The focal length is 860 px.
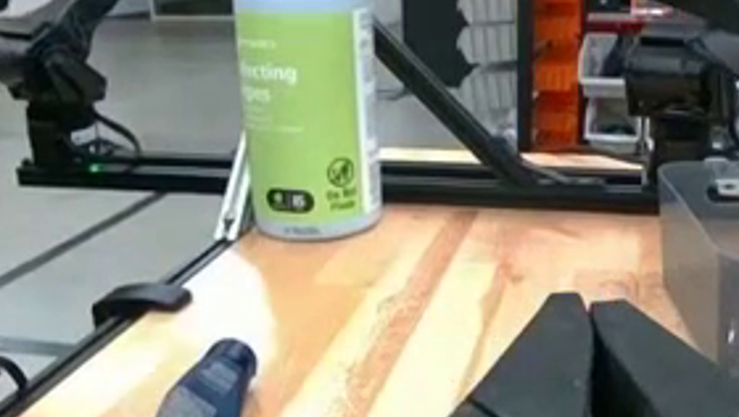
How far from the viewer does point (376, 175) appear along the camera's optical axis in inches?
28.28

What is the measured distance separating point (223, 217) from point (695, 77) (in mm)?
402

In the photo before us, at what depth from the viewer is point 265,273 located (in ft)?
2.132

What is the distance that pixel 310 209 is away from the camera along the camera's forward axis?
2.274 feet

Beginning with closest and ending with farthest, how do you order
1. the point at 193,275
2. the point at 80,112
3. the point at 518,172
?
the point at 193,275 < the point at 518,172 < the point at 80,112

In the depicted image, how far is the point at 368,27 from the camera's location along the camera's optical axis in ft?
2.242

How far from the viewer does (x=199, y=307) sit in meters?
0.602

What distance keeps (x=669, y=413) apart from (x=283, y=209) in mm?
635

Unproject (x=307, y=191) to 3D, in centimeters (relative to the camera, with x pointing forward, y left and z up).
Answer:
(68.9, 4.6, 1.4)

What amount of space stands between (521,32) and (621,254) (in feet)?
6.287

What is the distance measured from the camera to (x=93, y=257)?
2938 mm

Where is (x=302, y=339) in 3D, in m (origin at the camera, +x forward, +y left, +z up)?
(0.547, 0.039, -0.080)

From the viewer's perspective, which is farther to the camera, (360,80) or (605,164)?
(605,164)

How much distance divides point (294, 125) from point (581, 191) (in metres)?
0.257

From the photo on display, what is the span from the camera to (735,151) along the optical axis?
69.6cm

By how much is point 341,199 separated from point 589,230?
20.5 cm

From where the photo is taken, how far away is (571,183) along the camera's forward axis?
2.446 ft

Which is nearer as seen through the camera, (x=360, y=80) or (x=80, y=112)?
(x=360, y=80)

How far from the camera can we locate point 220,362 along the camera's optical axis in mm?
471

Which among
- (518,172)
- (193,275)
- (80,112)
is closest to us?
(193,275)

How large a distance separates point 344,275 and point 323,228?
0.071 m

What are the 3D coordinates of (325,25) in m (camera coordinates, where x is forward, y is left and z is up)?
(0.651, 0.030, 0.138)
